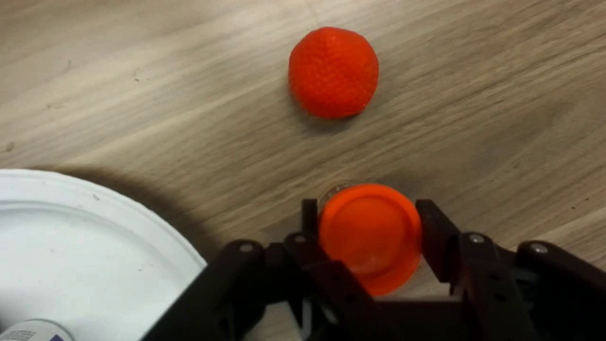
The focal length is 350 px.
<question>Relative to the round red-orange plushy located at (333, 72), where is the orange lid located at (372, 237) along the camera's left/right, up/down and forward/back axes?</question>
<answer>Right by 17 mm, down by 74 mm and forward by 0 mm</answer>
<question>Does the round red-orange plushy have a width above 25 mm? Write 1 for yes and 0 for no.</question>
<answer>1</answer>
